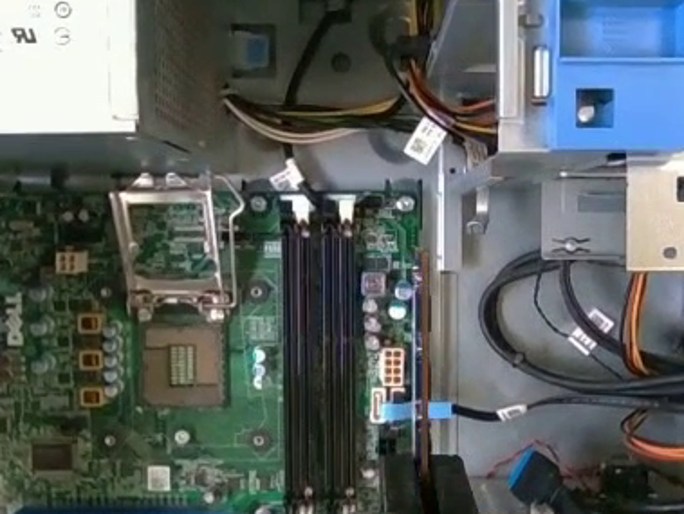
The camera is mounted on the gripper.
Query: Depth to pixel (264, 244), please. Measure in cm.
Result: 35.4 centimetres
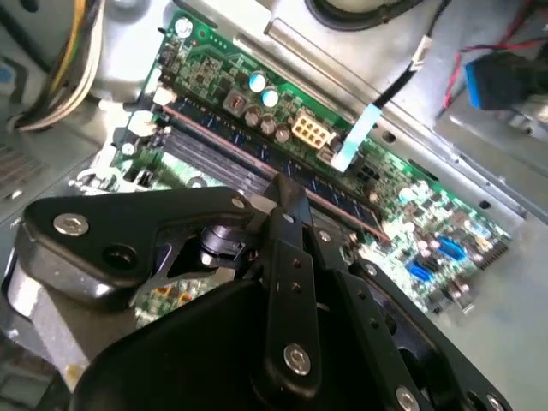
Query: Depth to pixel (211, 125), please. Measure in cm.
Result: 16.2 centimetres
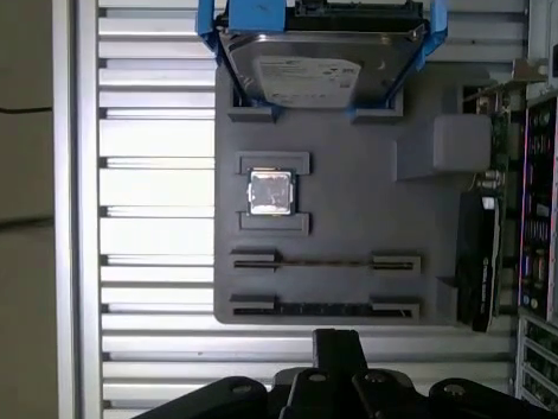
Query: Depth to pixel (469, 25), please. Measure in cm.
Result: 36.8 centimetres
